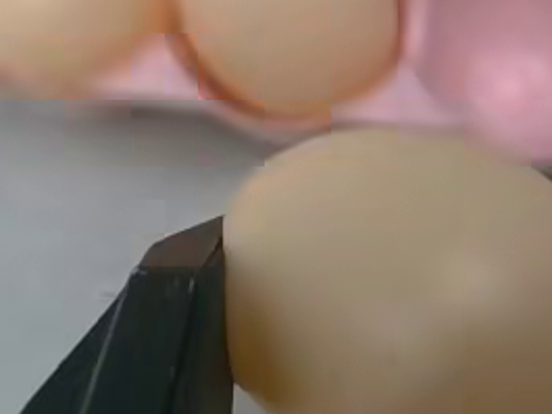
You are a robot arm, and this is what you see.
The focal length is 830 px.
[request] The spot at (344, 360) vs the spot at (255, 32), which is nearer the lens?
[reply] spot at (344, 360)
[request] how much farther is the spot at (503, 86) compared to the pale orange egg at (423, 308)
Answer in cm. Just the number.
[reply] 7.8
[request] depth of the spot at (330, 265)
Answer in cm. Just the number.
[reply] 8.3
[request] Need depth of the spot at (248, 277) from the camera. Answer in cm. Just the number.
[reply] 8.9
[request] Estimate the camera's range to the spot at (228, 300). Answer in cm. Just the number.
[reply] 9.1
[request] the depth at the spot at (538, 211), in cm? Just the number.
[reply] 8.3
